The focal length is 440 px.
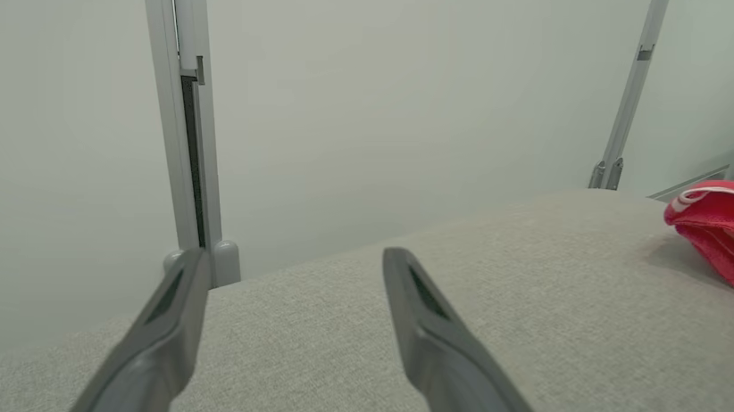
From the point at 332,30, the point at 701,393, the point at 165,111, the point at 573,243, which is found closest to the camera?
the point at 701,393

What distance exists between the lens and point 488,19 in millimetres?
797

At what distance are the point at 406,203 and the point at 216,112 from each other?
0.413 meters

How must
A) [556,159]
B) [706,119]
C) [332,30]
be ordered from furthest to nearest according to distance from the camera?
[706,119] > [556,159] > [332,30]

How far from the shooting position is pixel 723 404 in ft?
0.831

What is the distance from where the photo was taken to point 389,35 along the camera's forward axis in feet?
2.269

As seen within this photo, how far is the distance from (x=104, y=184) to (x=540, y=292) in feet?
1.649

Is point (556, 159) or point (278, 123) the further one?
point (556, 159)

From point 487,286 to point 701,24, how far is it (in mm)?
1221

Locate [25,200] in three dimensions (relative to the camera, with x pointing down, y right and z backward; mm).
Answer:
(-9, -405, -464)

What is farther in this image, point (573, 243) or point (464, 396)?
point (573, 243)

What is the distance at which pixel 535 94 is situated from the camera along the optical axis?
3.113 feet

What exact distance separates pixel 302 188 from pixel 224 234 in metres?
0.144

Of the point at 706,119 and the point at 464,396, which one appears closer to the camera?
the point at 464,396

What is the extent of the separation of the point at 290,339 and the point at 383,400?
0.242ft

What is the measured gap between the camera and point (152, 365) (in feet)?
0.220

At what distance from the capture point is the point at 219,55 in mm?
549

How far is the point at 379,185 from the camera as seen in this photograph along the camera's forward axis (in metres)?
0.793

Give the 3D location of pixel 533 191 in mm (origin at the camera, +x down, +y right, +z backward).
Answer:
(-33, 388, -1082)

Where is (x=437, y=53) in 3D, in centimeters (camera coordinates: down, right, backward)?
(-25.4, 11.7, -76.1)

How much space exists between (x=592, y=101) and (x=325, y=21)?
737 millimetres

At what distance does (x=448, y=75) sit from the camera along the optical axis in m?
0.793

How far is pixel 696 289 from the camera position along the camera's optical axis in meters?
0.373
